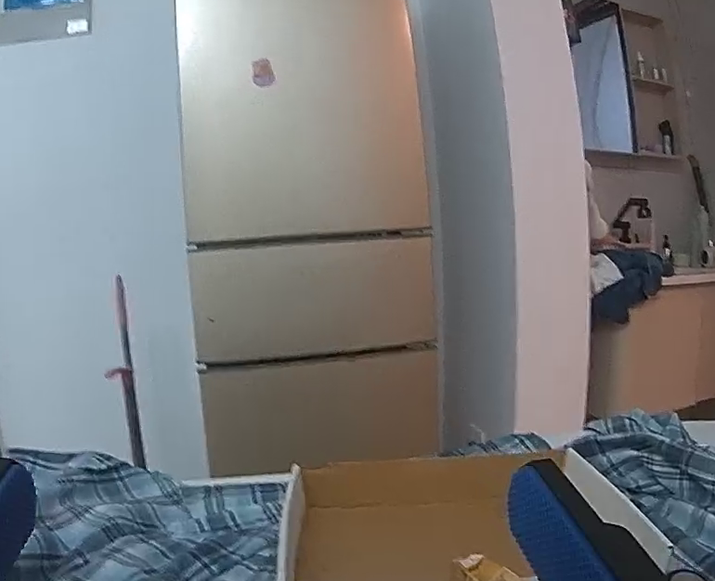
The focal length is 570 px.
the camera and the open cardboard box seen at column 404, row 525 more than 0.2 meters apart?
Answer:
Yes
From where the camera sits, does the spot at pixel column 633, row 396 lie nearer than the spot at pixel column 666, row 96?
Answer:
Yes
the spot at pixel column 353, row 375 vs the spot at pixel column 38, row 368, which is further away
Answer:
The spot at pixel column 38, row 368
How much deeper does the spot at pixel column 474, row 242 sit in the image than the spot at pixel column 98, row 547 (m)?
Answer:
1.24 meters
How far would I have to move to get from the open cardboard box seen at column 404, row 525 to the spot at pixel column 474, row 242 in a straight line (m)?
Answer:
1.23 meters
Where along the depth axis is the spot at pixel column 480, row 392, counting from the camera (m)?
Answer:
1.59 meters
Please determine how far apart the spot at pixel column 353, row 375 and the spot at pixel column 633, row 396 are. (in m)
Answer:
0.88 meters
